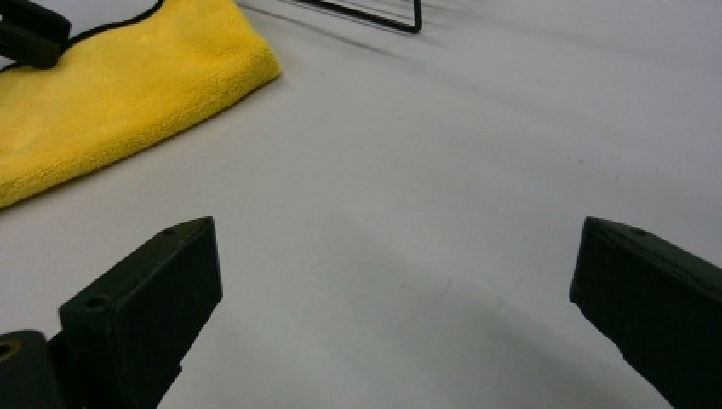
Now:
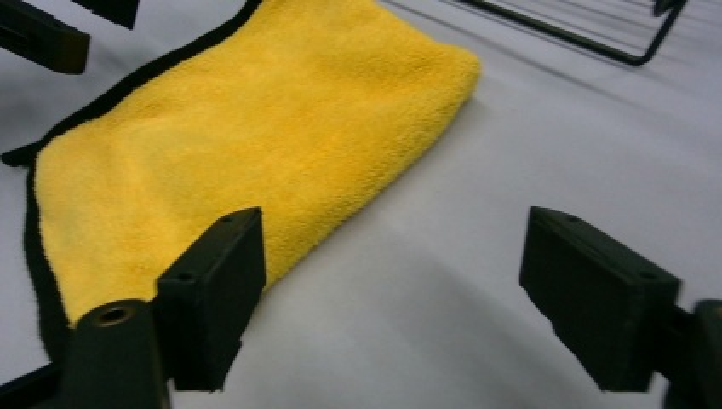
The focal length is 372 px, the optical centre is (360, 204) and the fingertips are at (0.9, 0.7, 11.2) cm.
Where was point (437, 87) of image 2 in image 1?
[232, 64]
